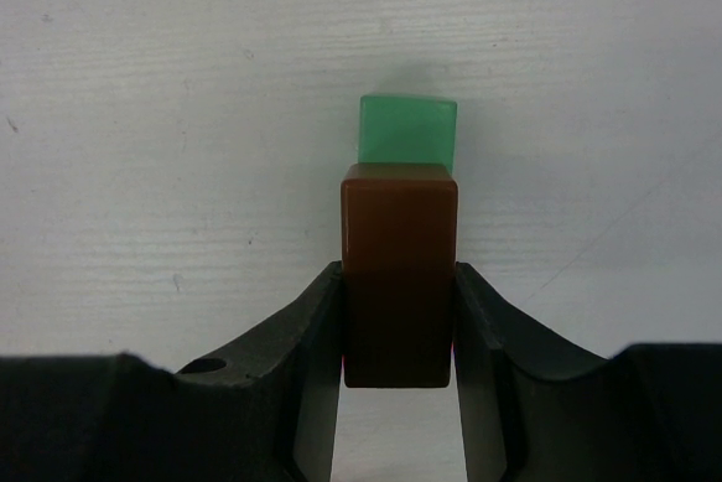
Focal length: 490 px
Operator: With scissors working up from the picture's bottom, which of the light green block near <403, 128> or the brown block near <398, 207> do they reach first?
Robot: the brown block
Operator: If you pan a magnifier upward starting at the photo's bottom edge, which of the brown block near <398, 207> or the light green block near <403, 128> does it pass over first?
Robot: the brown block
